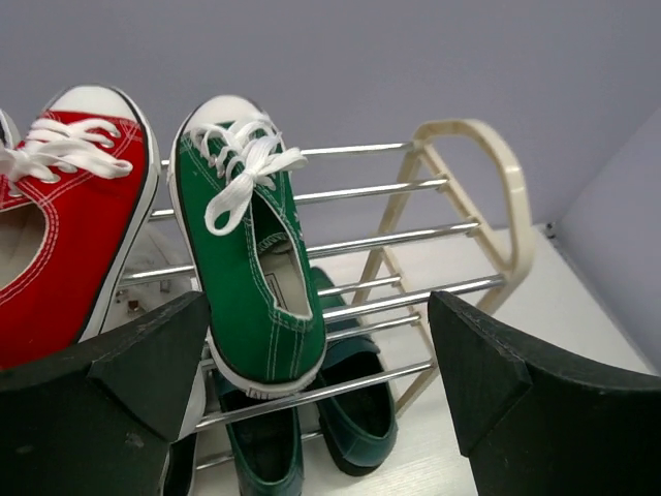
Give me the width of the green canvas sneaker at (230,160), please. Give it in cm. No need to be exact.
7 cm
quick check: the green canvas sneaker at (230,160) or the dark green loafer at (356,419) closer to cam?
The green canvas sneaker
The dark green loafer at (356,419) from the green canvas sneaker at (230,160), distance in cm? No need to be exact.
34 cm
